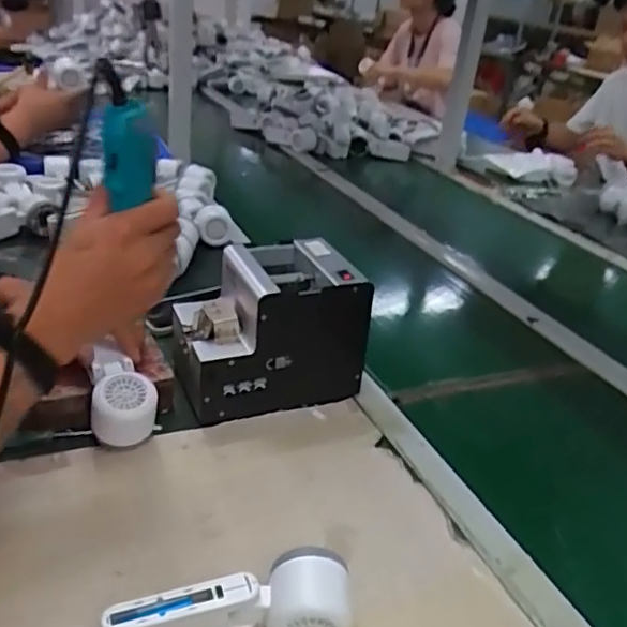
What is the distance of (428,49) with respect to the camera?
82.62 inches

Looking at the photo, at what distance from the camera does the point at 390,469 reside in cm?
62.5

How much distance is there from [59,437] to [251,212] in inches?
55.01

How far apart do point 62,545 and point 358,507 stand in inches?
9.76

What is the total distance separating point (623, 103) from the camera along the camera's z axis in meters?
1.654

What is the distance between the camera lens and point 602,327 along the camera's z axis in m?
1.377

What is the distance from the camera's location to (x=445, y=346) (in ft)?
7.280

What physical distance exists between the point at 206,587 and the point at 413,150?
4.272ft

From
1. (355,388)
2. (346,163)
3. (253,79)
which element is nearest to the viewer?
(355,388)

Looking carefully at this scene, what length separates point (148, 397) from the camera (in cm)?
60.5

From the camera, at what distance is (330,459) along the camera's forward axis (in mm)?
639

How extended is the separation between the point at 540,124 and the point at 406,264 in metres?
0.570

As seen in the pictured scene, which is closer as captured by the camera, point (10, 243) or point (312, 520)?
point (312, 520)

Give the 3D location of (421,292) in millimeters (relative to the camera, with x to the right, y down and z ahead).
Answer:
(352, -70, 2132)

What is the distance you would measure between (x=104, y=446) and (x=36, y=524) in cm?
10.6

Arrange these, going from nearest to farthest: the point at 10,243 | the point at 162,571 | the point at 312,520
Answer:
1. the point at 162,571
2. the point at 312,520
3. the point at 10,243

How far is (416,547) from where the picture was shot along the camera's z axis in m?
0.551

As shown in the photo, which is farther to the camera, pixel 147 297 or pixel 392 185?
pixel 392 185

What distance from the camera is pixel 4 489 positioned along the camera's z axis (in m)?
0.549

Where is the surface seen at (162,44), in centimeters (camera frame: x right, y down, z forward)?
(-45.8, -81.6, 198.4)

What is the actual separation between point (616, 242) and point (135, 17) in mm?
1602

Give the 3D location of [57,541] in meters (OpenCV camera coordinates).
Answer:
(-0.201, 0.179, 0.513)
